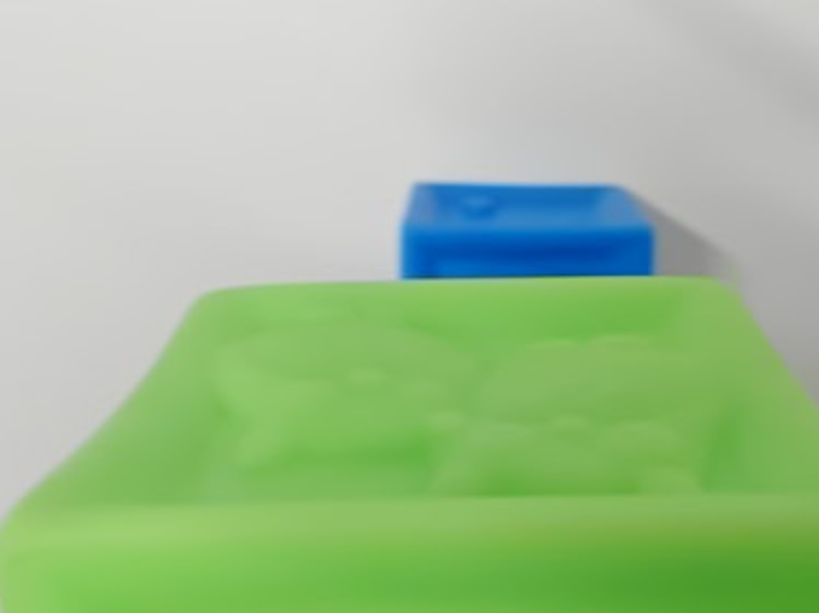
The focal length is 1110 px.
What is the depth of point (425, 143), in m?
0.272
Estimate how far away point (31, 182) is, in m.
0.274
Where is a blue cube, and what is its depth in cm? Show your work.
Pixel: (465, 228)
Edge pixels: (404, 230), (651, 230)
Size in pixels = 651 − 404 = 247 px
Actual size ≈ 5.1 cm
Distance from the camera = focal length × actual size ÷ size in pixels = 1110 × 5.1 ÷ 247 = 22.9 cm
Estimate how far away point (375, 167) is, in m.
0.273
